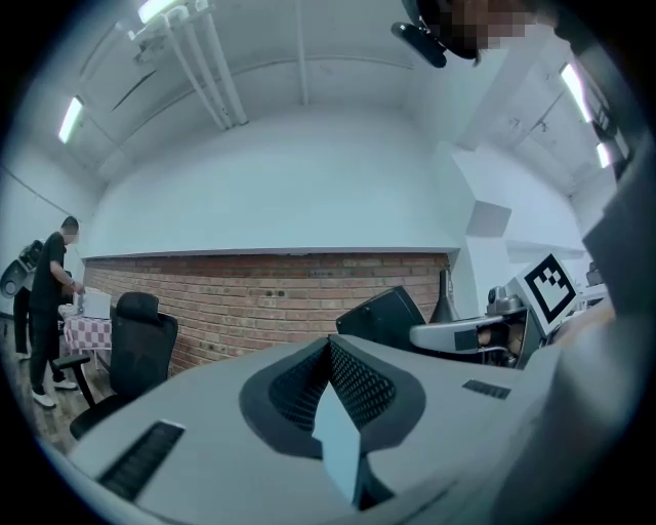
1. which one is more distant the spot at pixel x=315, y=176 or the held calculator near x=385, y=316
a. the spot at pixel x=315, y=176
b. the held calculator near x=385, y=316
a
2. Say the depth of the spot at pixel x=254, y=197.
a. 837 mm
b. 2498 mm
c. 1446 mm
a
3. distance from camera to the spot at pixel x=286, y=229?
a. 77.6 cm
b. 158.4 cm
a
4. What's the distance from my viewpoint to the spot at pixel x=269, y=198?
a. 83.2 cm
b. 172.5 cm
a
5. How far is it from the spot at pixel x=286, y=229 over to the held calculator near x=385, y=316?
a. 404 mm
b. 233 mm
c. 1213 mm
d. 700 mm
d
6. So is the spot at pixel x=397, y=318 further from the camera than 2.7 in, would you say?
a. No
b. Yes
b
